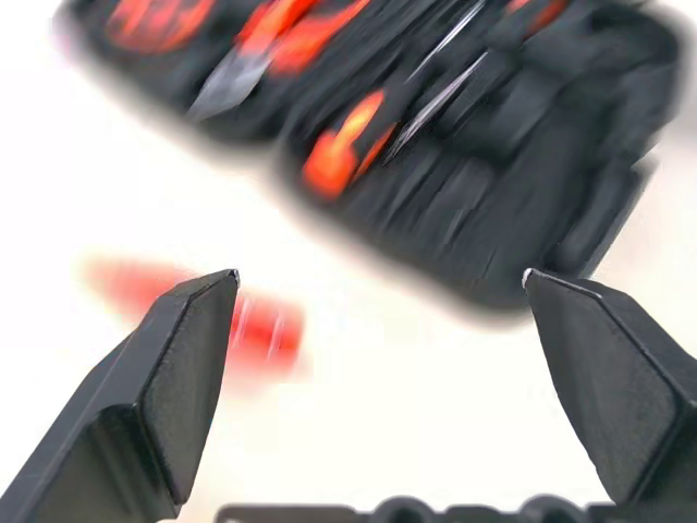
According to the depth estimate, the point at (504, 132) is 207mm from the camera.
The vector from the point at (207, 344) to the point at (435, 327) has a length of 109mm.
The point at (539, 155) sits 209mm from the camera.
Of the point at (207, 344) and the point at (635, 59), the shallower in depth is the point at (207, 344).
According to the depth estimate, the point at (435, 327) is 172mm from the camera.
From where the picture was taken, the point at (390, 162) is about 196mm away.
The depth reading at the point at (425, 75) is 223mm.
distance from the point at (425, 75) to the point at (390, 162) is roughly 62mm
